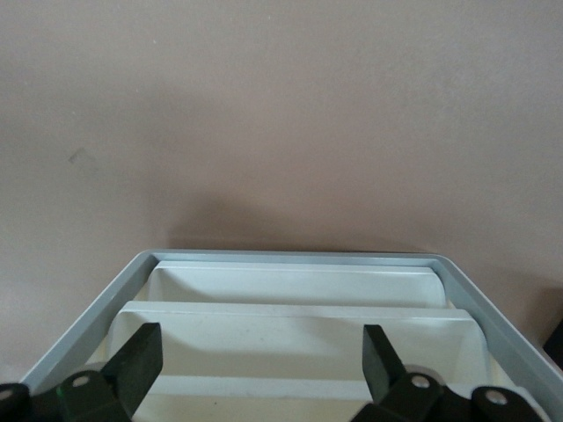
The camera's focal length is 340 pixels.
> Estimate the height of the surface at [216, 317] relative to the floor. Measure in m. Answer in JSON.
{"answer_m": 0.093}
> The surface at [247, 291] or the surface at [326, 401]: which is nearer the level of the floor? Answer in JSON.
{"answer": "surface at [247, 291]"}
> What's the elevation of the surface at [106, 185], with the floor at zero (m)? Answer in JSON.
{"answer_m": 0.000}
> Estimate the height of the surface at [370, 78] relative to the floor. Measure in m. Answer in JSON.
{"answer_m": 0.000}
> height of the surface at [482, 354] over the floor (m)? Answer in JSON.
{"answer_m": 0.107}
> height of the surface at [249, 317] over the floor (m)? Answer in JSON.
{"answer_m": 0.093}
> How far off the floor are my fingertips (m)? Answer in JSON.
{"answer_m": 0.161}
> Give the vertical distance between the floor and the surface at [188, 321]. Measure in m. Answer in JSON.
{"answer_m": 0.094}
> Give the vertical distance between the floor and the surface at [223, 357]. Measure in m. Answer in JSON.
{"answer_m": 0.094}
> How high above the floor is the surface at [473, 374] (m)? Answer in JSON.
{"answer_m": 0.107}
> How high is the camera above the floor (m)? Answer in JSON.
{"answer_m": 0.294}
